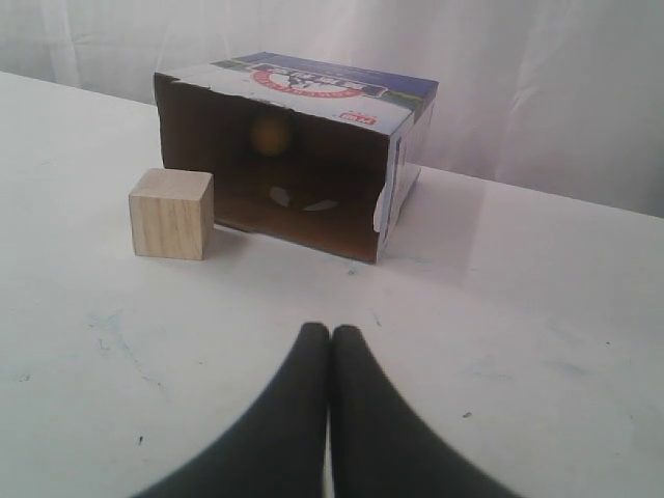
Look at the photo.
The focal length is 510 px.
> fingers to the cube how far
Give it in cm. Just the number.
35.3
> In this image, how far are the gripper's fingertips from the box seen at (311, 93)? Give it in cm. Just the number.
40.6
